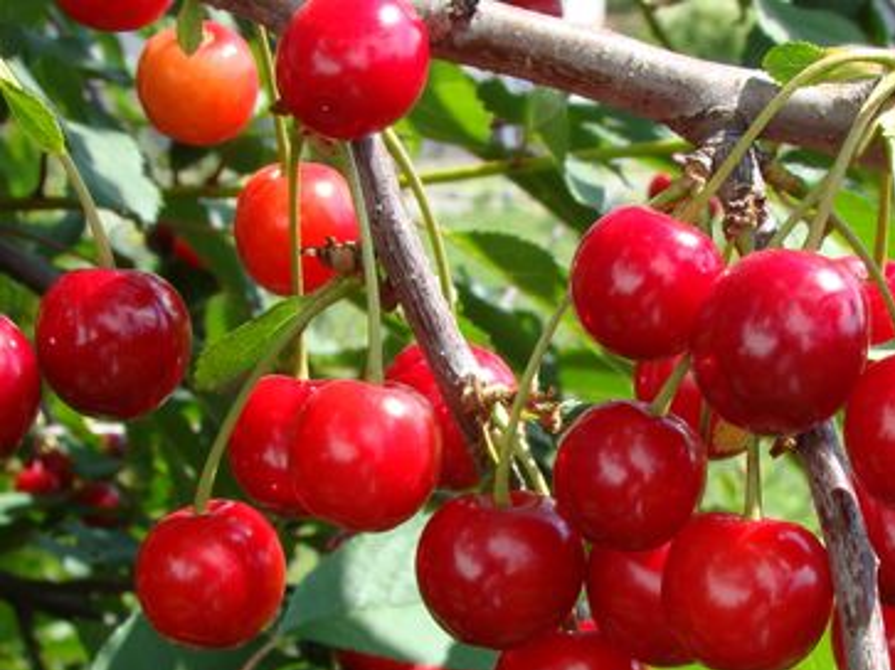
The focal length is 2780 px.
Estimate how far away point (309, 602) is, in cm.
48.5
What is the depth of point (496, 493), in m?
0.328
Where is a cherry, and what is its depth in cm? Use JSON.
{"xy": [782, 341], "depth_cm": 29.1}
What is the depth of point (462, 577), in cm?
32.6
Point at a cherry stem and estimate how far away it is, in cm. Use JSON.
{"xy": [368, 274], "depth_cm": 32.8}
